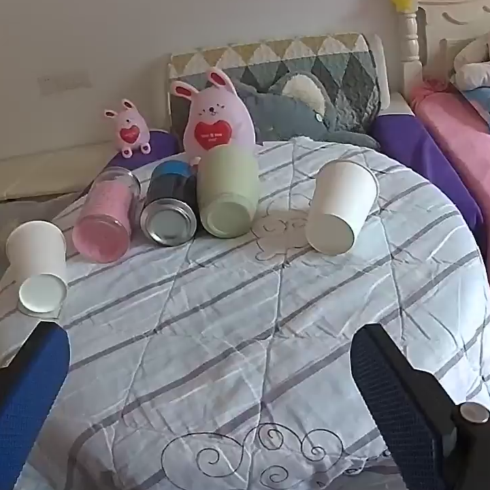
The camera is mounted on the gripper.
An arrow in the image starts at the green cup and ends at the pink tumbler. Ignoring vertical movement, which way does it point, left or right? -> left
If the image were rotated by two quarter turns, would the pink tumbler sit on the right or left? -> right
